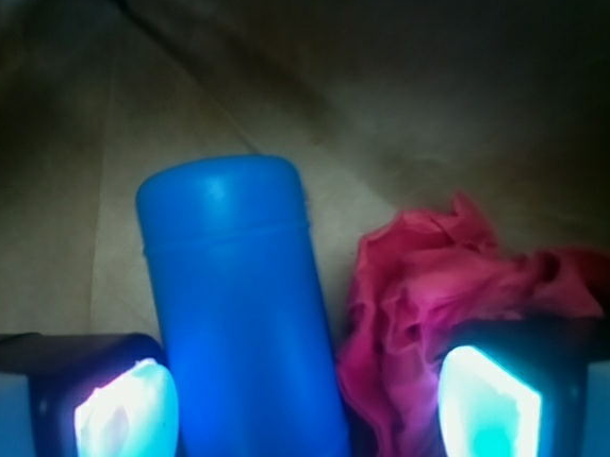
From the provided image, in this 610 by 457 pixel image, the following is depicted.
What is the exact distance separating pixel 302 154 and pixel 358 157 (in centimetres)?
1.5

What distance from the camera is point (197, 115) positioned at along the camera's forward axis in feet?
0.329

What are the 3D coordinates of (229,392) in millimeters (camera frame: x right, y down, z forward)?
(-14, 30, 63)

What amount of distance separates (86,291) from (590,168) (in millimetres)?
126

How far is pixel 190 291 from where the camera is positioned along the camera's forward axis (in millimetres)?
66

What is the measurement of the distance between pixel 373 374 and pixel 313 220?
1.60 inches

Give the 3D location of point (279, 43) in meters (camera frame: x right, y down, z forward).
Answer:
(-0.007, -0.050, 0.094)

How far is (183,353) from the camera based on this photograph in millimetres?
66

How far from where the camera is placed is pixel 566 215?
0.259 ft

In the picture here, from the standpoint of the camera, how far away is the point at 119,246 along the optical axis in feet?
0.304

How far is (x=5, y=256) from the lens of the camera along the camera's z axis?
9.2cm

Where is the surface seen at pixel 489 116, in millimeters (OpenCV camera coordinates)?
(43, -26, 81)

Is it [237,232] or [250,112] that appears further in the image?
[250,112]

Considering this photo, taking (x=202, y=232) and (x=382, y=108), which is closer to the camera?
(x=202, y=232)

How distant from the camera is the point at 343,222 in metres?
0.094

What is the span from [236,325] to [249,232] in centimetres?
1.8

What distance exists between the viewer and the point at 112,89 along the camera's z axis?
102 mm

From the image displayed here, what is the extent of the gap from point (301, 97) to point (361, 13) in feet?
0.087

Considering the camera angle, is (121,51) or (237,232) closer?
(237,232)

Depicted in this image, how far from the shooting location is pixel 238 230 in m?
0.066

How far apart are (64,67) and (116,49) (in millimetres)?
18
